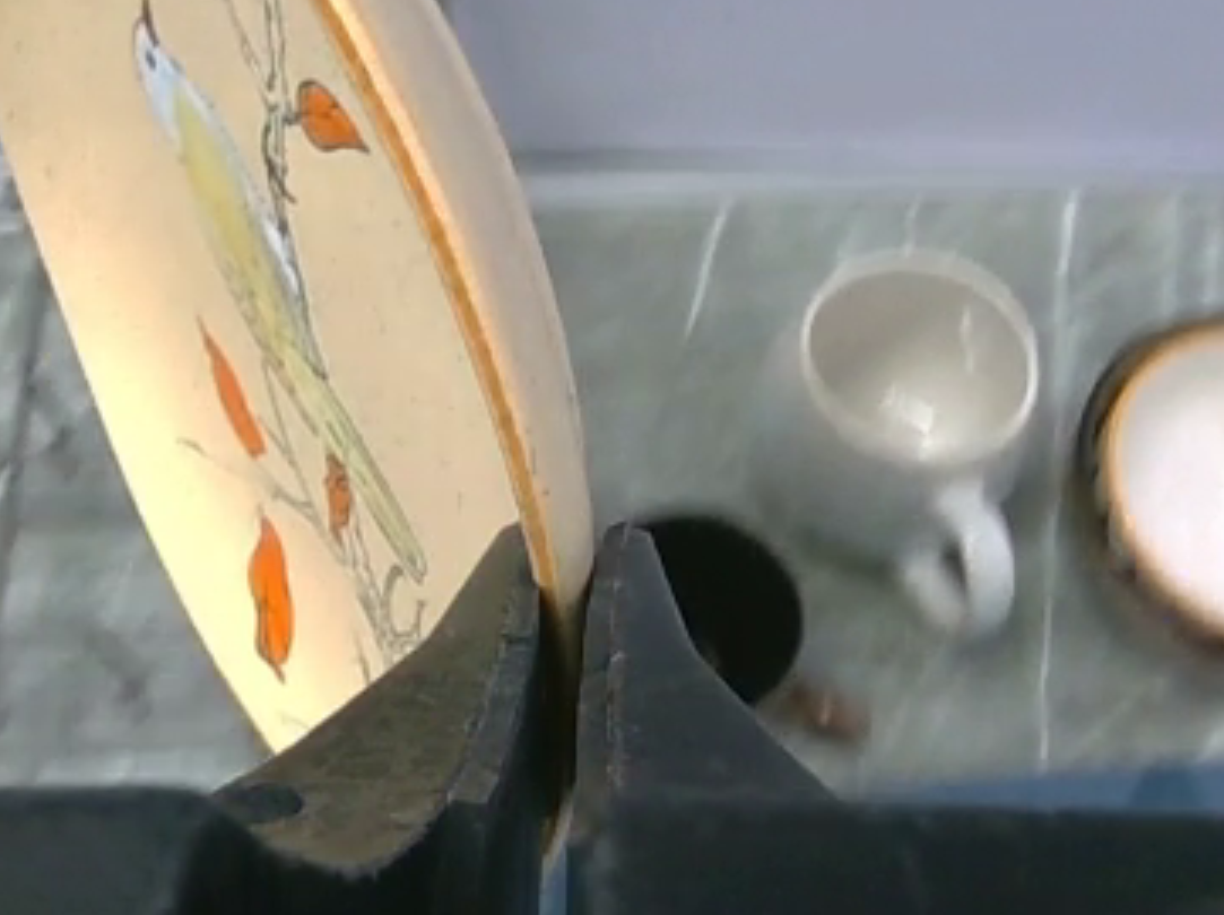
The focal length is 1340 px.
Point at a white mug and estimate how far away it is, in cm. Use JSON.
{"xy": [900, 391], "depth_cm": 47.8}
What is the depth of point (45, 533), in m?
0.48
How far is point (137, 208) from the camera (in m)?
0.24
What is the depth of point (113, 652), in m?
0.46
